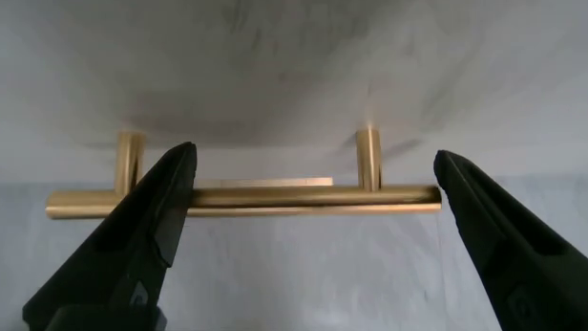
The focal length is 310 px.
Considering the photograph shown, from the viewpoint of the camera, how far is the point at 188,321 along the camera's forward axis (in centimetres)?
51.6

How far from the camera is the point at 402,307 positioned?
0.548 m

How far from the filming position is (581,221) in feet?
1.930

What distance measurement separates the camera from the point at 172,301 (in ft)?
1.692

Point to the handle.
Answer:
(278, 198)

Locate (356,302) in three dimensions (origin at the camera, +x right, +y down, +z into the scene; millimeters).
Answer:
(109, 240, 544)

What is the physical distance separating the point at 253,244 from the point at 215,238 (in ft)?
0.215

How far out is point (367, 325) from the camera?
21.19 inches

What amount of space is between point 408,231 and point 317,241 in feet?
0.546

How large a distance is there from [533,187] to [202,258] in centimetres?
62.3

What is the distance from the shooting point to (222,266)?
0.530 metres

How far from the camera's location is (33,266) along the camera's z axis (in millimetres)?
503

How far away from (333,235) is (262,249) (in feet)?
0.416

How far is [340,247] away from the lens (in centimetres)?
55.0

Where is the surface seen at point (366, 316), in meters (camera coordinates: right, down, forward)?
(0.125, 0.262, 0.541)
